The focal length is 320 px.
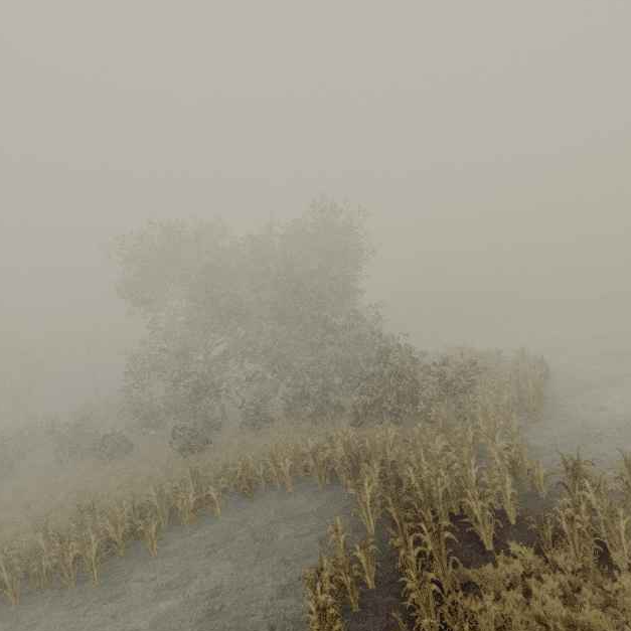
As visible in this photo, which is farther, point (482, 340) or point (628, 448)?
point (482, 340)

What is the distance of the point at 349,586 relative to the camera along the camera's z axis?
763cm

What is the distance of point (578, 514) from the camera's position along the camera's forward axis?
7587mm

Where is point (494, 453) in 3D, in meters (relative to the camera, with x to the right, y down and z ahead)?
(5.94, 4.57, 10.63)

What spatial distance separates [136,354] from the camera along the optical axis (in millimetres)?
25216

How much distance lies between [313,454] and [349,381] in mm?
9057

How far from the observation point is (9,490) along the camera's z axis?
71.2 ft

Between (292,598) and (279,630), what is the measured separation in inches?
34.2

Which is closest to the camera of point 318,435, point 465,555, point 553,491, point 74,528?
point 465,555

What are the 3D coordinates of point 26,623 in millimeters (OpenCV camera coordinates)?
(-8718, 9297, 9817)

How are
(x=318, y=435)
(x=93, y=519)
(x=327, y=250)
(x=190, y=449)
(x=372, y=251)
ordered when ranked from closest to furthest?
(x=93, y=519), (x=318, y=435), (x=190, y=449), (x=327, y=250), (x=372, y=251)

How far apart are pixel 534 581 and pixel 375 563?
3528 millimetres

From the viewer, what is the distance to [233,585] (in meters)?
9.45

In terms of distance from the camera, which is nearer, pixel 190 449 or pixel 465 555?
pixel 465 555

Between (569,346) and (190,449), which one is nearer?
(190,449)

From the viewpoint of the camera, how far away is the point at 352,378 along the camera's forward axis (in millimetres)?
23799

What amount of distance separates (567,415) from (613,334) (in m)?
22.1

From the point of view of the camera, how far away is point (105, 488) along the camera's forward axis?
61.4 feet

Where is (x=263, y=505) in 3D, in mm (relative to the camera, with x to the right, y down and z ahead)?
(-2178, 7936, 13479)

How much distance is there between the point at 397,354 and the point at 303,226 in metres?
14.0

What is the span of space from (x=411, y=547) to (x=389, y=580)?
1.76m

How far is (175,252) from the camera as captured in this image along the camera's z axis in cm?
2511
